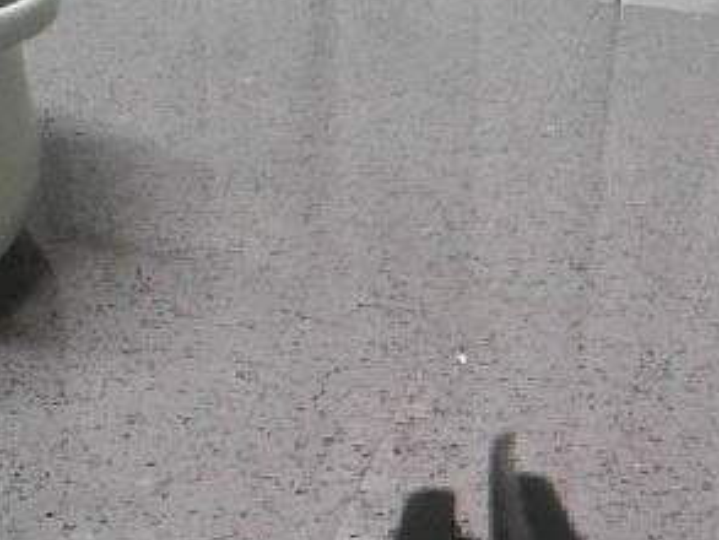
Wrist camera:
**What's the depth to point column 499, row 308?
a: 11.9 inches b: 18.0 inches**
b

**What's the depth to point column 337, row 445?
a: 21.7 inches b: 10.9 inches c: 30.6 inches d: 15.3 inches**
d

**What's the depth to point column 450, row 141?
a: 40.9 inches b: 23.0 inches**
b

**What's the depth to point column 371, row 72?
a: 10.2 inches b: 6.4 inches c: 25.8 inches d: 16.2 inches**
c

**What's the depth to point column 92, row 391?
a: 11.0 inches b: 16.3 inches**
b

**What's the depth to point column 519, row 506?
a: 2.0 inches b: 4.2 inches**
b

